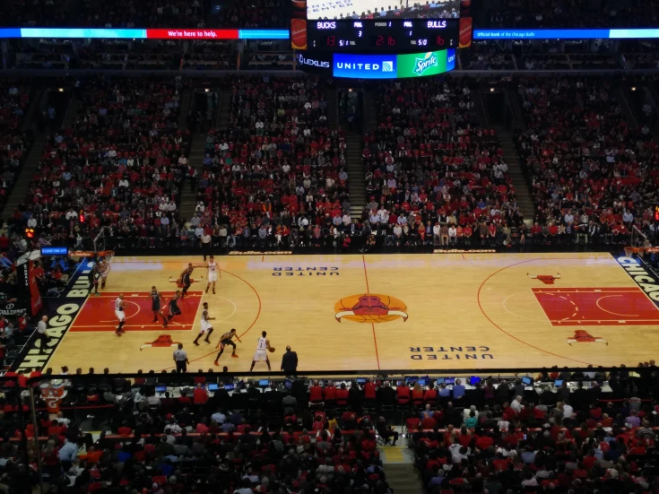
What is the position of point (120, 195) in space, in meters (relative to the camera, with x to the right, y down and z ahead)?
(-9.42, -2.31, 38.82)

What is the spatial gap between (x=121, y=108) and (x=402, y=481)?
31.3 m

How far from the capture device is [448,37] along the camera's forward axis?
3334cm

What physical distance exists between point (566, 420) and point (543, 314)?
1041 centimetres

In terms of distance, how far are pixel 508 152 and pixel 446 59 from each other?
444 inches

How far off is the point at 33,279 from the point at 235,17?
22769mm

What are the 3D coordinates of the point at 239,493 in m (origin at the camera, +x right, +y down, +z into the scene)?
(-1.75, 4.81, 16.78)

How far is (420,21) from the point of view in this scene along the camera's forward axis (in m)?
33.2

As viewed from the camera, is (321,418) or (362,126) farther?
(362,126)

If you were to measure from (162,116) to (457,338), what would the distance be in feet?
75.4

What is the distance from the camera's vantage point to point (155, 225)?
123ft

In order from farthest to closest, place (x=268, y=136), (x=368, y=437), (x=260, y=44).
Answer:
(x=260, y=44), (x=268, y=136), (x=368, y=437)

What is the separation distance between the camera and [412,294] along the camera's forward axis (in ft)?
104

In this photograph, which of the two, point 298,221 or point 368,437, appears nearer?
point 368,437

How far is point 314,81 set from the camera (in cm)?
4747

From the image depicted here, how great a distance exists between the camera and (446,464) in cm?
1817

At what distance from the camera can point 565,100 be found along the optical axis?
4624 centimetres

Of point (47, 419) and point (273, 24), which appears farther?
point (273, 24)

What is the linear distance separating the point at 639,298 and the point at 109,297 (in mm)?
19303

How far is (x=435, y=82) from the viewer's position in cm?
4753

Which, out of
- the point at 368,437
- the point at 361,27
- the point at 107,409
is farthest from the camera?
the point at 361,27

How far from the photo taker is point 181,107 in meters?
47.0

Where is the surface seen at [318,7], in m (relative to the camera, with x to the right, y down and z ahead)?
(-0.41, -9.16, 32.94)
